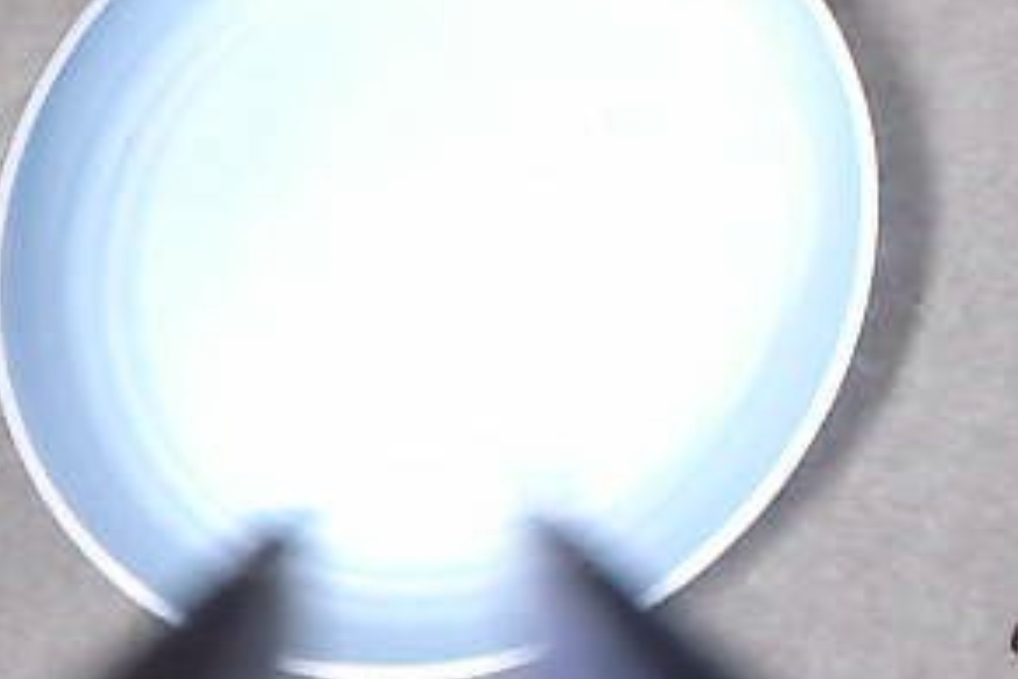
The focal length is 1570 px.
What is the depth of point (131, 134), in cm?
39.6
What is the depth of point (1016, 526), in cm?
31.2
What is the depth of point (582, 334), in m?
0.35
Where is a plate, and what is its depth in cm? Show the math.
Position in the image: (439, 211)
Edges: (11, 430), (849, 60)
Apparent size = √((849 - 11)² + (430 - 60)²) = 916 px
Physical size ≈ 19.7 cm
Distance = focal length × physical size / apparent size = 1570 × 19.7 / 916 = 33.8 cm
